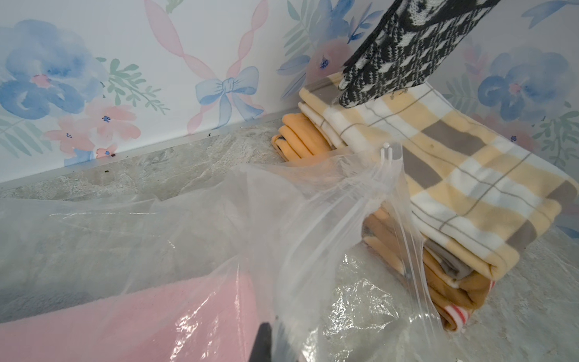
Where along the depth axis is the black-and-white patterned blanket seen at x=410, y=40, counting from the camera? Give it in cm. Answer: That's 33.9 centimeters.
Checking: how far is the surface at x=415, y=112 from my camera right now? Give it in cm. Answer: The surface at x=415, y=112 sits about 56.2 centimeters away.
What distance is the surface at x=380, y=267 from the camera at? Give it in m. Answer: 0.417 meters.
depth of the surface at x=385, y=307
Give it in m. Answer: 0.379 meters from the camera.
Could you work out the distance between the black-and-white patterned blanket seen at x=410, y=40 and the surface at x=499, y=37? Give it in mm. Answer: The distance is about 406 millimeters.
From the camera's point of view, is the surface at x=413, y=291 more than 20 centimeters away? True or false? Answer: true
